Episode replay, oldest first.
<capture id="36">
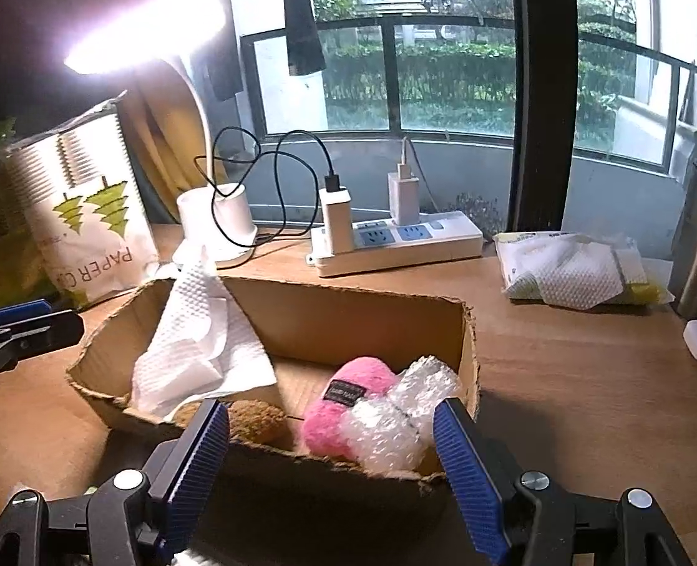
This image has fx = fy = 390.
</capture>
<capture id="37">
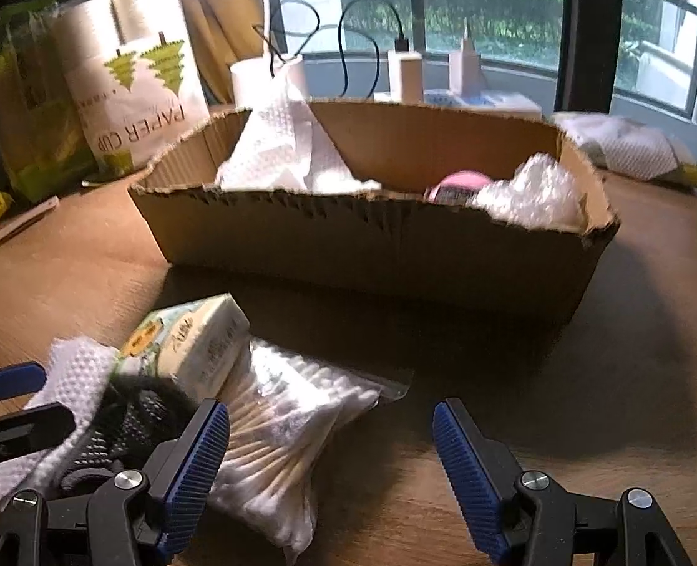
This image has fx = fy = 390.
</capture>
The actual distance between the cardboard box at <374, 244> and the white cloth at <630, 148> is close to 0.318 m.
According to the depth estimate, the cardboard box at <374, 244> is 0.179 m from the camera.
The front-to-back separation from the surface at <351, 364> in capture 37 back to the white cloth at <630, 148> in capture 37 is 0.110 m.
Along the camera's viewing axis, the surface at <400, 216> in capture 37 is 0.160 m out.
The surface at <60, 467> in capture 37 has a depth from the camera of 0.113 m.
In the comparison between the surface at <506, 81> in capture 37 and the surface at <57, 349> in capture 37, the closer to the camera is the surface at <57, 349> in capture 37.
